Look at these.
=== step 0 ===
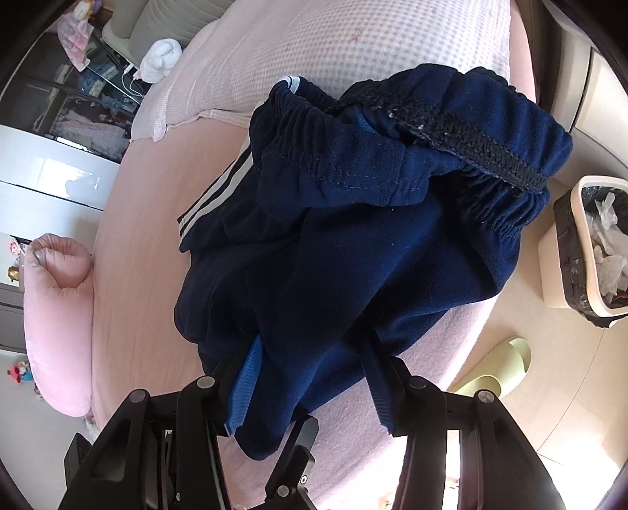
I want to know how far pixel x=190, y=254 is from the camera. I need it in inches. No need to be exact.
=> 9
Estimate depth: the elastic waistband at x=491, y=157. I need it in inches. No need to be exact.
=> 2
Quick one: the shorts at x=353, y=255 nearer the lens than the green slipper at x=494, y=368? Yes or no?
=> Yes.
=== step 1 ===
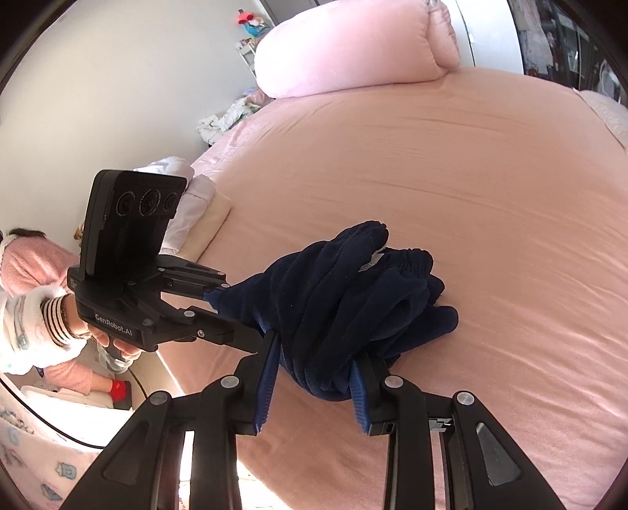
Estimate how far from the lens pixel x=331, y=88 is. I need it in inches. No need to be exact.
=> 29
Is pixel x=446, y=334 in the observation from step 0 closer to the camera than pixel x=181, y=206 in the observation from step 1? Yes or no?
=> Yes.
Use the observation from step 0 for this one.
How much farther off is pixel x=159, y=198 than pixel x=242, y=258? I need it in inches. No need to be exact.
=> 7
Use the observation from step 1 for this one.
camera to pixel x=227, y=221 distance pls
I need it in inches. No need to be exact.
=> 17
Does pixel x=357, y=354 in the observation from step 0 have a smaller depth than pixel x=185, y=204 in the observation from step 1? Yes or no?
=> Yes.
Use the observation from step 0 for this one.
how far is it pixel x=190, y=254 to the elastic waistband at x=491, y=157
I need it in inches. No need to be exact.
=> 10
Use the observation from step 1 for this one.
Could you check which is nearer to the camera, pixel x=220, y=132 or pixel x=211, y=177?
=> pixel x=211, y=177
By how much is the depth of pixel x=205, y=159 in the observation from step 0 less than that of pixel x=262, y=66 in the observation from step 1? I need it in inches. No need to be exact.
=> 20
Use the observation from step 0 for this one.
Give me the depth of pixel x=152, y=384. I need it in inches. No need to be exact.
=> 10
